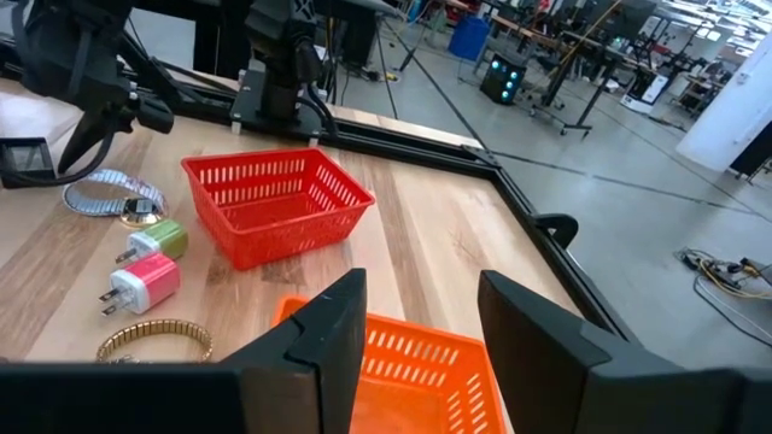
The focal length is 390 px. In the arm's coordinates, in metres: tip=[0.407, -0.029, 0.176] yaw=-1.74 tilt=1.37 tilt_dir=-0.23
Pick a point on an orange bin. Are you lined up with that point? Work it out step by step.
Orange bin: at (422, 362)
Going straight down, the gripper lands: below the image
Gap right in the image ≈ 0.066 m
Gap up in the image ≈ 0.104 m
Image right, in the arm's axes = (cos(yaw), sin(yaw)) = (cos(-1.74), sin(-1.74)) = (-0.168, -0.986)
Image up, in the arm's axes = (-sin(yaw), cos(yaw)) = (0.986, -0.168)
Move = gap right × image right + gap up × image up = 0.066 × (-0.168, -0.986) + 0.104 × (0.986, -0.168) = (0.091, -0.083) m
New position = tip + move = (0.407, -0.029) + (0.091, -0.083) = (0.498, -0.112) m
Length of the move = √(0.091² + (-0.083)²) = 0.123 m
Lined up (within 0.02 m)? 0.123 ≥ 0.02, so no
